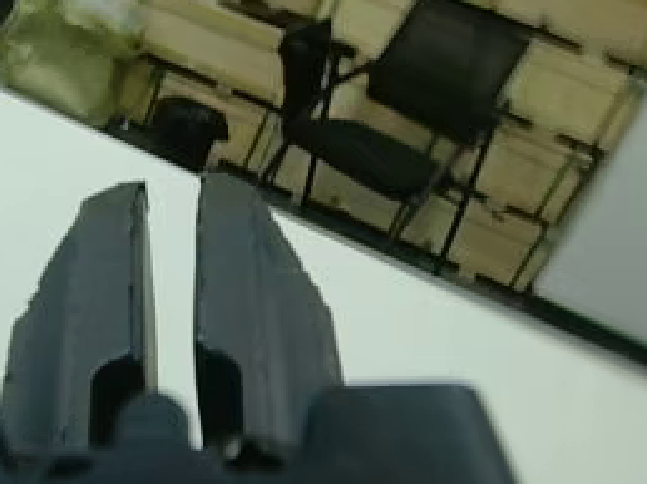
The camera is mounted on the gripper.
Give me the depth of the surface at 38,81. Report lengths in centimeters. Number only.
230.4
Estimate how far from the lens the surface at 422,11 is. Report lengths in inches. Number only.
97.0
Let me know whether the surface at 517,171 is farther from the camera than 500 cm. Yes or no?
No.
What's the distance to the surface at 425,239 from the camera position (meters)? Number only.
2.593
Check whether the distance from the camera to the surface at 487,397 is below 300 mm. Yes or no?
No.
